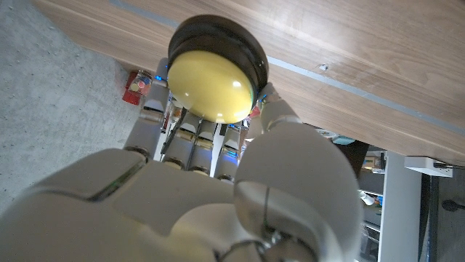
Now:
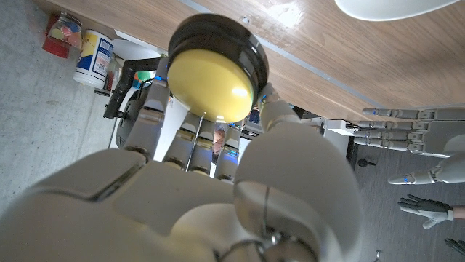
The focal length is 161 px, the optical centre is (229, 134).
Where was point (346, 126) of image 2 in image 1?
[435, 165]
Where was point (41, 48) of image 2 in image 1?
[121, 98]
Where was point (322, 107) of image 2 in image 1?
[399, 143]
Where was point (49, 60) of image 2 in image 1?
[124, 106]
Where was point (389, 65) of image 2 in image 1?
out of view
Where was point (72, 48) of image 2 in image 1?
[142, 96]
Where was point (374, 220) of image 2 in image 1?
out of view
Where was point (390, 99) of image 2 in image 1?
out of view
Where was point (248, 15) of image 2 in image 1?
[327, 63]
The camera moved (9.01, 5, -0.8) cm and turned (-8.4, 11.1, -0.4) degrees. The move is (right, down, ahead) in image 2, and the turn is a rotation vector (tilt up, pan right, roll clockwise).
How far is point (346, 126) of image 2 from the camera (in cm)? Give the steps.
Match in image 1: (435, 165)
Lens distortion: small
Corrected for the turn = (435, 165) rotated by (8.4, -11.1, 0.4) degrees = (366, 139)
Disparity in x = 366 - 346 = 20 px
Pixels from centre = 366 - 229 = 137 px
Depth = (focal length · move right - pixels from centre · move ahead) / disparity = (161 · 9.01 - 137 · (-0.8)) / 20 = (1450.61 - (-109.6)) / 20 = 1560.21 / 20 = 78.0 cm
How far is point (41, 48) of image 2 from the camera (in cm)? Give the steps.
Match in image 1: (121, 98)
Lens distortion: small, but non-square pixels can throw off triangulation
Estimated depth ≈ 67.8 cm
